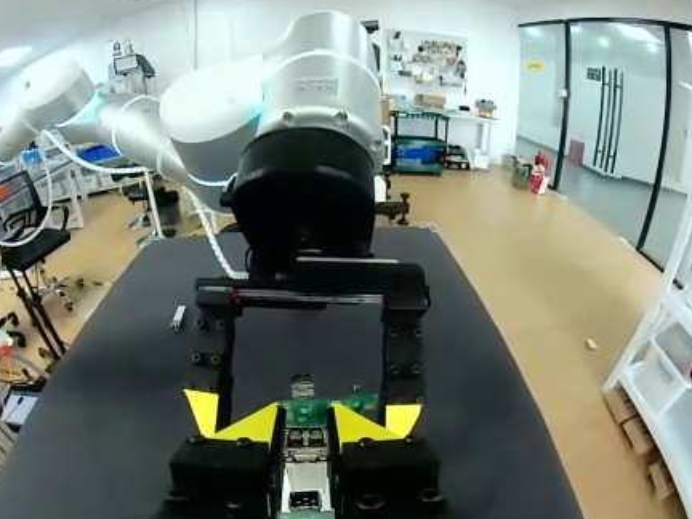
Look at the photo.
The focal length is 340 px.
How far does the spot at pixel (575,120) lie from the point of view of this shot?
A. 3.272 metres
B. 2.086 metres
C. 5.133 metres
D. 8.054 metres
A
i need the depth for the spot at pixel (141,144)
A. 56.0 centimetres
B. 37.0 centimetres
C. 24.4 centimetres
B
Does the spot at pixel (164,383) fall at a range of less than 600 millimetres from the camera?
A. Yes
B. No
A
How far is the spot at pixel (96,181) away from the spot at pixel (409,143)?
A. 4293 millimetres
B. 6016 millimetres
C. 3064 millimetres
A
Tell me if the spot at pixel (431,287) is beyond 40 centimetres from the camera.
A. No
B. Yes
B
